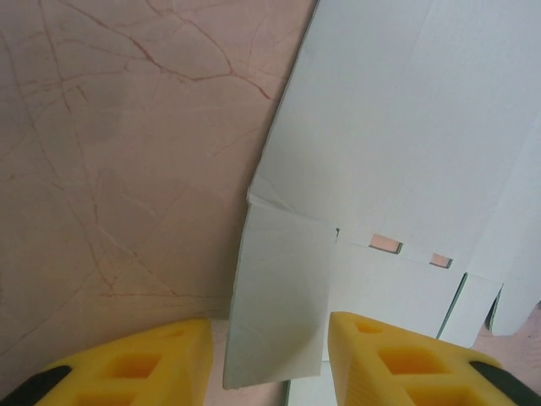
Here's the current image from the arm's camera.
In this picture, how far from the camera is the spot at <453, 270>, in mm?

161

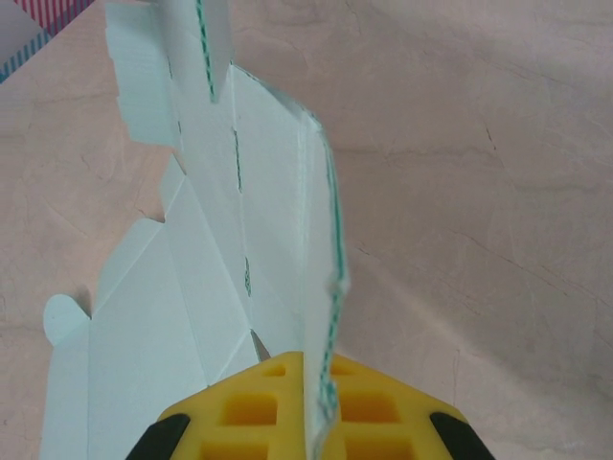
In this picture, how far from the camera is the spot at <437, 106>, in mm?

272

